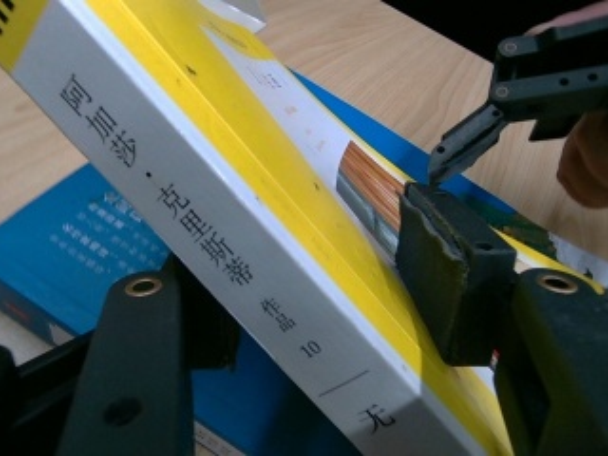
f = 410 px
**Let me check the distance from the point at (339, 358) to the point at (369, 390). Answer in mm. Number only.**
8

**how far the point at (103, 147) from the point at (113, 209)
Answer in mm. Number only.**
92

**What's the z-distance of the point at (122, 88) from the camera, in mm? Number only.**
63

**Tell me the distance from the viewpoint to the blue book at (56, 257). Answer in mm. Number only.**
135

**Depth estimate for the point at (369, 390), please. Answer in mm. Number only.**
72

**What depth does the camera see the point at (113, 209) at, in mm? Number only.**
151

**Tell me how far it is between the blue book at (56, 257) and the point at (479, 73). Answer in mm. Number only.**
410

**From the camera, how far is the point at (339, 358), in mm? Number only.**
71

